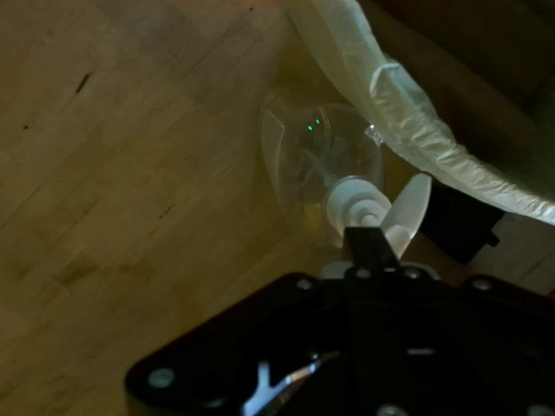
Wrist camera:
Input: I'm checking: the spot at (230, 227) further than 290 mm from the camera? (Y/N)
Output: Y
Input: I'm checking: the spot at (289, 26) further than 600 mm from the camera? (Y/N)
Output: N
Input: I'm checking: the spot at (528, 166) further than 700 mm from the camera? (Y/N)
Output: N
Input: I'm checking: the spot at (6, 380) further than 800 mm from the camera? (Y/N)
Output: N
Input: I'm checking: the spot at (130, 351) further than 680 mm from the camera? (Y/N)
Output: N
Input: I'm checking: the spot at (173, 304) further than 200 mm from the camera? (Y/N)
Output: Y
